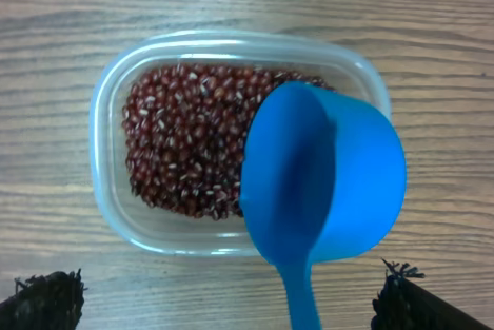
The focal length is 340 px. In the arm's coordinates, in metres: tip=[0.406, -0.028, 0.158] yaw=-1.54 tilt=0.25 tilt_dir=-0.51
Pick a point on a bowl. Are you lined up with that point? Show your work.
Bowl: at (166, 232)
Where the gripper would land: (209, 185)
Offset right in the picture ≈ -0.025 m
Offset up in the picture ≈ -0.023 m
Picture right, in the arm's axes = (cos(yaw), sin(yaw)) = (cos(-1.54), sin(-1.54)) = (0.031, -1.000)
Picture up, in the arm's axes = (-sin(yaw), cos(yaw)) = (1.000, 0.031)
Move = offset right × picture right + offset up × picture up = -0.025 × (0.031, -1.000) + (-0.023) × (1.000, 0.031) = (-0.024, 0.024) m
Target = tip + move = (0.406, -0.028) + (-0.024, 0.024) = (0.382, -0.004) m
Length of the move = √((-0.024)² + 0.024²) = 0.034 m
Lined up (within 0.02 m)? 0.034 ≥ 0.02, so no
